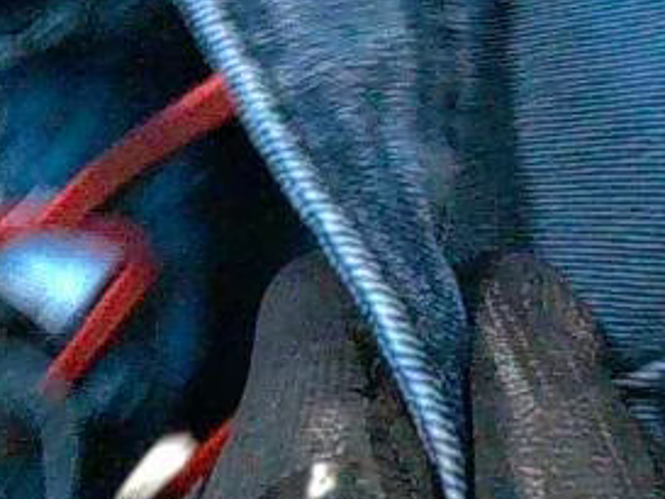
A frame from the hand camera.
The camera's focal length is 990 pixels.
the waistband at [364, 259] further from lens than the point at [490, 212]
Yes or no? No.
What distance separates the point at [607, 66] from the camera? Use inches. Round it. Approx. 4 inches.
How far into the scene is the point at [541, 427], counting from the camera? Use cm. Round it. Approx. 7 centimetres.
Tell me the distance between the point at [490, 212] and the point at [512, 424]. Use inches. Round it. Approx. 2 inches.
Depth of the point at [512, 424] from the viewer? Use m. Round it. Approx. 0.07 metres.
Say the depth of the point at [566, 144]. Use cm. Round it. Approx. 11 centimetres.
